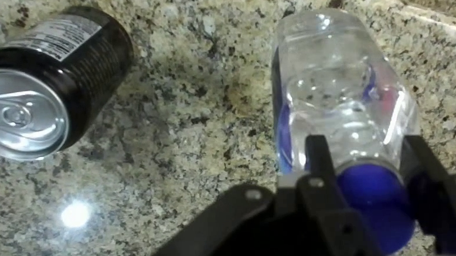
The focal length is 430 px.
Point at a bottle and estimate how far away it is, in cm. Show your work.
Position in the image: (343, 101)
Edge pixels: (274, 135), (419, 128)
Size in pixels = sqrt((419 - 274)**2 + (135 - 128)**2) = 145 px
Physical size ~ 6.2 cm
Depth = focal length * physical size / size in pixels = 430 * 6.2 / 145 = 18.4 cm
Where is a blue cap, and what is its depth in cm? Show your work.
Position in the image: (372, 188)
Edge pixels: (355, 165), (409, 240)
Size in pixels = sqrt((409 - 355)**2 + (240 - 165)**2) = 92 px
Physical size ~ 3.2 cm
Depth = focal length * physical size / size in pixels = 430 * 3.2 / 92 = 15.0 cm
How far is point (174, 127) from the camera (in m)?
0.373
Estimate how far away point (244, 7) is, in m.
0.329
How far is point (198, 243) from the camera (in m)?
0.099
